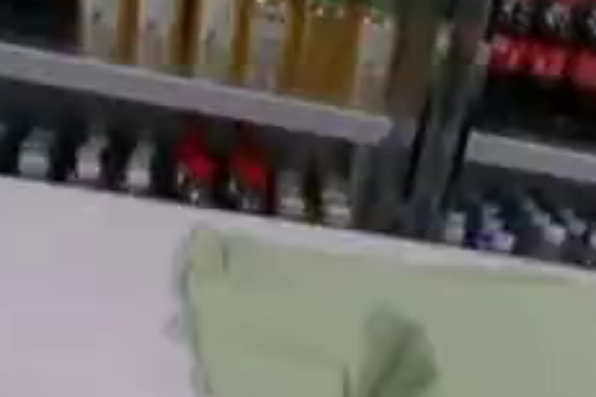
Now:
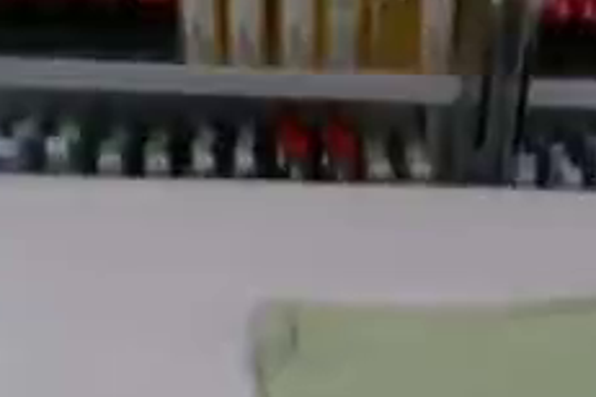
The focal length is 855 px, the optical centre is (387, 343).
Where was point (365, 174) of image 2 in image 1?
[275, 207]
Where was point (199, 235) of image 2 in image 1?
[3, 255]
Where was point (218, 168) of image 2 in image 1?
[106, 179]
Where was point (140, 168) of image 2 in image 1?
[13, 167]
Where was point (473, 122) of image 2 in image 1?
[402, 170]
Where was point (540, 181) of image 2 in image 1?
[468, 241]
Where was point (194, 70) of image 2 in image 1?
[88, 64]
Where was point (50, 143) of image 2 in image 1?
out of view
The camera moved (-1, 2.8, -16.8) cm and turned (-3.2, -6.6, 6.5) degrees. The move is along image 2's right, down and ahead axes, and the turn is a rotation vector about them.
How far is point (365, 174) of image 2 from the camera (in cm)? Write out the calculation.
In image 1: (275, 207)
Lens distortion: small
Without the rotation = (275, 207) rotated by (3.2, 6.6, -6.5) degrees = (356, 167)
Disparity in x = 356 - 365 = -9 px, too small to triangulate
Estimated depth ≈ 143.0 cm
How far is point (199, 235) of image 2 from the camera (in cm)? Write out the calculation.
In image 1: (3, 255)
Lens distortion: small
Without the rotation = (3, 255) rotated by (3.2, 6.6, -6.5) degrees = (104, 248)
Disparity in x = 104 - 199 = -95 px
Pixels from centre = 104 - 387 = -283 px
Depth = (focal length × move right - pixels from centre × move ahead) / disparity = (855 × (-1) - (-283) × (-16.8)) / (-95) = (-855 - 4754.4) / (-95) = -5609.4 / (-95) = 59.0 cm
